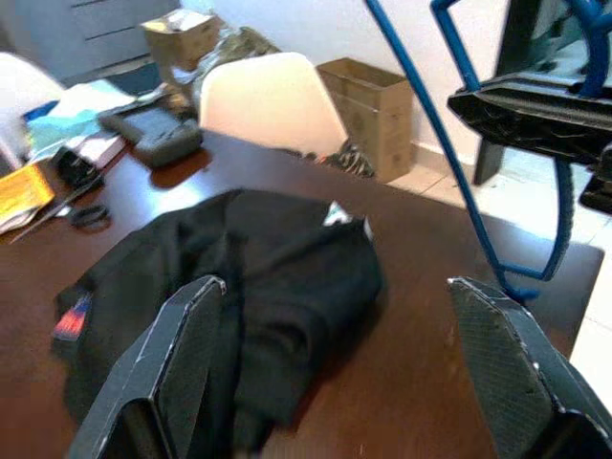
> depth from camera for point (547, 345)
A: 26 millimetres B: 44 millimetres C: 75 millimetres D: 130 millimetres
C
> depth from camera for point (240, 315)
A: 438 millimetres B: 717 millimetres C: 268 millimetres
C
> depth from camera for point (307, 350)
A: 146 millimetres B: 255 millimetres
B
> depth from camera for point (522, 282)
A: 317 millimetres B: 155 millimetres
A
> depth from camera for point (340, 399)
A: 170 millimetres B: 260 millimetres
B
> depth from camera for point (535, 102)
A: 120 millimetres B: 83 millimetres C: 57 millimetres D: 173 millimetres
D
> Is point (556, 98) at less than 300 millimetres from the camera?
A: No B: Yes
B
